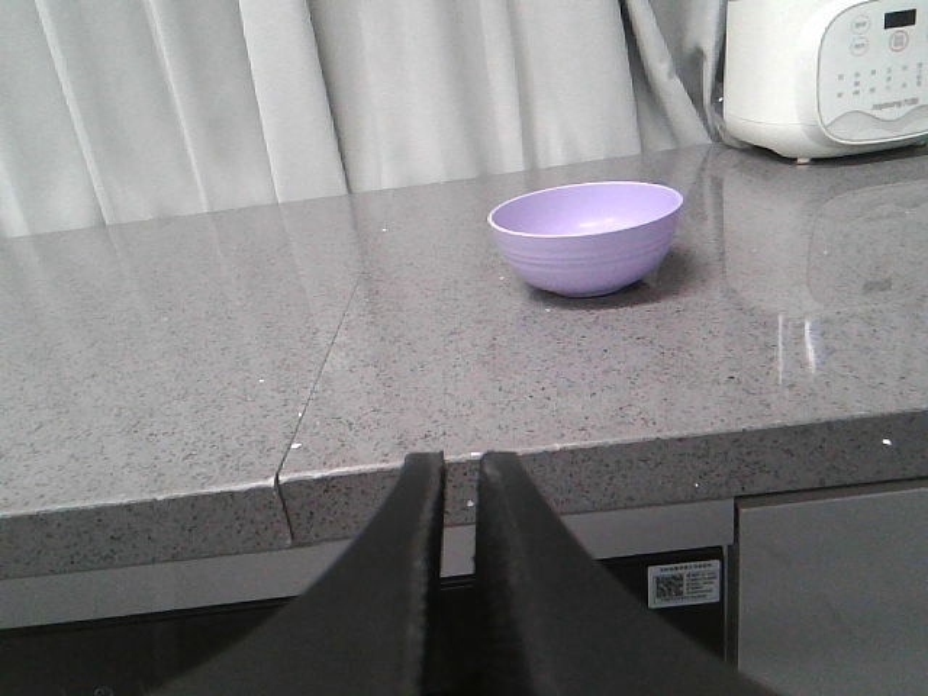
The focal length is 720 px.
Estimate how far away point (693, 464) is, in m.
0.345
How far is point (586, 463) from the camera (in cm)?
34.5
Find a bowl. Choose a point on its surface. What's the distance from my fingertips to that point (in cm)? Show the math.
Where the fingertips would meet: pixel (462, 504), depth ≈ 12.0 cm
Bowl: pixel (577, 239), depth ≈ 44.7 cm
Ahead = object depth − fingertip depth = 44.7 − 12.0 = 32.7 cm
Right of the fingertips ≈ 7.2 cm
Down from the fingertips ≈ -8.3 cm
Total distance = √(ahead² + right² + down²) = √(32.7² + 7.2² + (-8.3)²) = 34.5 cm
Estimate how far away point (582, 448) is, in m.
0.342
